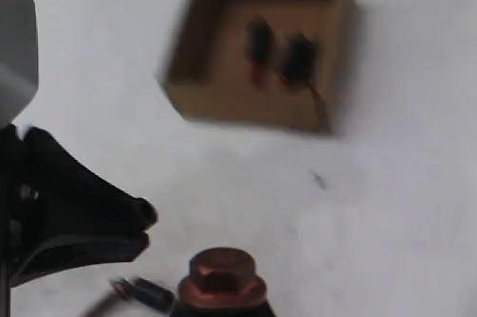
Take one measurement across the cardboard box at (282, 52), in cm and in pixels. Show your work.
True size ~ 14.8 cm
Endpoints: (173, 40), (346, 60)
Size in pixels = sqrt((346 - 173)**2 + (60 - 40)**2) = 174 px
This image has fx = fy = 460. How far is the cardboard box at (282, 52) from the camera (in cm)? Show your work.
Depth = focal length * true size / size in pixels = 460 * 14.8 / 174 = 39.1 cm
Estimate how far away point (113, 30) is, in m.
0.465
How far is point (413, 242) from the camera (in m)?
0.318
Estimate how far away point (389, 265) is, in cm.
31.6
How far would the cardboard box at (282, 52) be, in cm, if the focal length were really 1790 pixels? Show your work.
Depth = focal length * true size / size in pixels = 1790 * 14.8 / 174 = 152.3 cm
